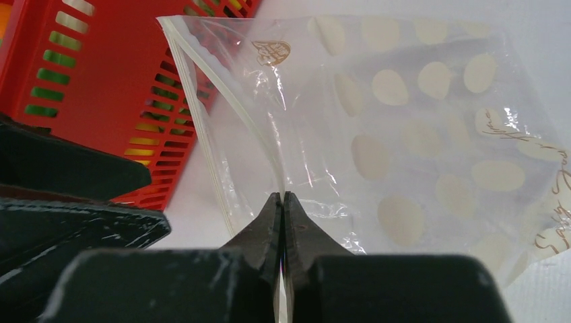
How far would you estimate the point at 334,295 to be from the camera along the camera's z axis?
3.0 cm

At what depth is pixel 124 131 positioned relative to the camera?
32.4cm

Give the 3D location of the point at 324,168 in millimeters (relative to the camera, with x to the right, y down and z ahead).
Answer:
(52, 13, 330)

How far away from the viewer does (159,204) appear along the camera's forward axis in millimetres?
429

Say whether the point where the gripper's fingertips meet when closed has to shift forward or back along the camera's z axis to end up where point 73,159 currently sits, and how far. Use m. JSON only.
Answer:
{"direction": "forward", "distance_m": 0.025}

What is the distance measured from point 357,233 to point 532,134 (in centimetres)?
17.9

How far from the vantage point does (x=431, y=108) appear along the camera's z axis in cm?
28.6

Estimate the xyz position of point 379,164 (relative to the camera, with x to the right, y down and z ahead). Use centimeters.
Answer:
(10.6, 0.8, 30.5)

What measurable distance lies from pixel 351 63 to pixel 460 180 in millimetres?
167

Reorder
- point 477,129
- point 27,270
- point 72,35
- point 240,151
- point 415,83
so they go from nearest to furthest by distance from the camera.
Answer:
point 27,270 < point 72,35 < point 477,129 < point 415,83 < point 240,151

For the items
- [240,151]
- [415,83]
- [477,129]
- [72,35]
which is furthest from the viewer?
[240,151]

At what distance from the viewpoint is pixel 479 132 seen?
26.5 cm

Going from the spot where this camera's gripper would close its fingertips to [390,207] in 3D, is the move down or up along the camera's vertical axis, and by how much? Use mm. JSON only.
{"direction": "down", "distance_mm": 34}

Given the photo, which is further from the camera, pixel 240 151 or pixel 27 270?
pixel 240 151

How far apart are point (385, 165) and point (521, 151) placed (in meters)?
0.116

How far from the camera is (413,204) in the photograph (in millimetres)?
285

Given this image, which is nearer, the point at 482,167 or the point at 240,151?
the point at 482,167

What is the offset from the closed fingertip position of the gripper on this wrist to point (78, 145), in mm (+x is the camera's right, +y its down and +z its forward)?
(-120, -24, 28)

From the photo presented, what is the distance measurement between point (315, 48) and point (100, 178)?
27.2cm

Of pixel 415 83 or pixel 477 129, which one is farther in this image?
pixel 415 83

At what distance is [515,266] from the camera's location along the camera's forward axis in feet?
0.785

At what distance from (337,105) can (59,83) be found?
0.265 m

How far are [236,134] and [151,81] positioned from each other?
0.413ft

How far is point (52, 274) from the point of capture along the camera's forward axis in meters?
0.114

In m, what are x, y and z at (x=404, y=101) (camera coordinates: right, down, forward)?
(0.130, -0.057, 0.299)

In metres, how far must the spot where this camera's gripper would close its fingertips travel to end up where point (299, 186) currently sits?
0.193

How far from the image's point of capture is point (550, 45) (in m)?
0.245
